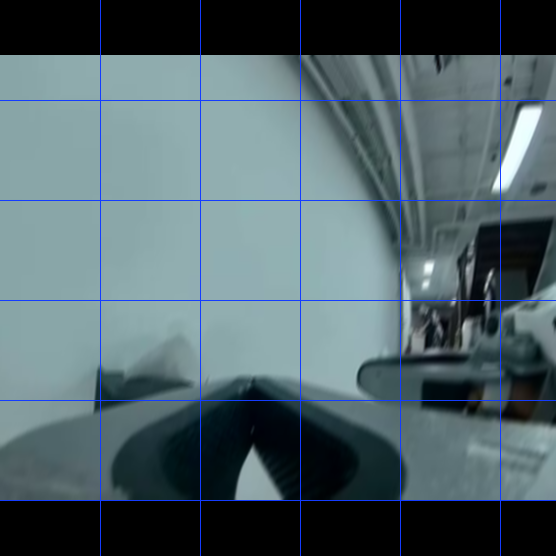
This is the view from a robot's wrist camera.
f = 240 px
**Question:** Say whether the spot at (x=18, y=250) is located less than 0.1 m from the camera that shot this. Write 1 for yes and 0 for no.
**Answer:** 0

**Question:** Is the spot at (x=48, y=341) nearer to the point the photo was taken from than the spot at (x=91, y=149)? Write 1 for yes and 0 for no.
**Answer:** 1

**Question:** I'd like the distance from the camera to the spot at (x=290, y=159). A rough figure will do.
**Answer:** 0.94 m

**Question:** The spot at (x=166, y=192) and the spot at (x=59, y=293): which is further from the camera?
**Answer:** the spot at (x=166, y=192)

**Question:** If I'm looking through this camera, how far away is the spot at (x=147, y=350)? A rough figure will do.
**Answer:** 0.41 m

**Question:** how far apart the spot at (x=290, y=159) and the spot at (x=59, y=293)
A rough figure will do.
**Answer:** 0.93 m

